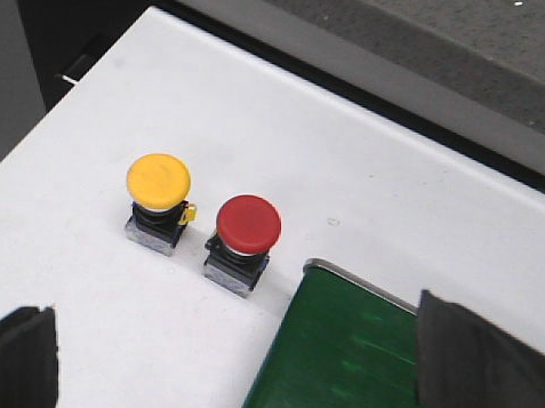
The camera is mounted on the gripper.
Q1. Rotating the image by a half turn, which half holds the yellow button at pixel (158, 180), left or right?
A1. right

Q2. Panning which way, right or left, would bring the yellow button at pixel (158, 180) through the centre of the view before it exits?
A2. left

